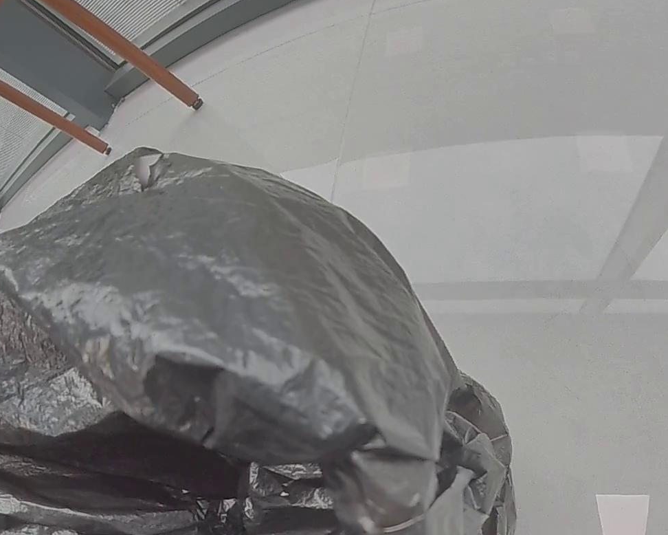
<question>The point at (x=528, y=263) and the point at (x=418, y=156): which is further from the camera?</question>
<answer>the point at (x=418, y=156)</answer>
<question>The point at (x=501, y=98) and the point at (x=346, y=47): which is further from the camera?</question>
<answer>the point at (x=346, y=47)</answer>
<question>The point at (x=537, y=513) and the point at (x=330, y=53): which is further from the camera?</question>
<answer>the point at (x=330, y=53)</answer>
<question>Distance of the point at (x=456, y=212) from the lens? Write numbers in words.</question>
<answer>twelve inches</answer>
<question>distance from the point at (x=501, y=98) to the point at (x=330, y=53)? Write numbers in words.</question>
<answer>eleven inches</answer>
